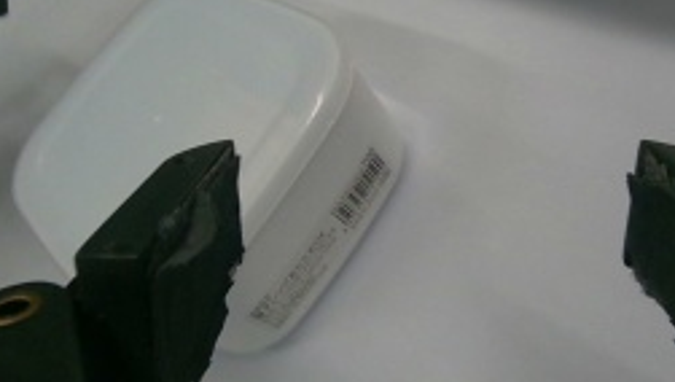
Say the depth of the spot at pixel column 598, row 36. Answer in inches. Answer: Around 8.1 in
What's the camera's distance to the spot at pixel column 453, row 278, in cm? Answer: Around 19.4 cm
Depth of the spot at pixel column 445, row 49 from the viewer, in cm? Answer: Around 23.9 cm
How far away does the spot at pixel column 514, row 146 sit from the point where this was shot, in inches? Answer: Around 8.0 in
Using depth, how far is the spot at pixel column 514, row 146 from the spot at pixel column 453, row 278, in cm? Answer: Around 5.2 cm
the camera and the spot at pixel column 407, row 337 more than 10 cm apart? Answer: Yes
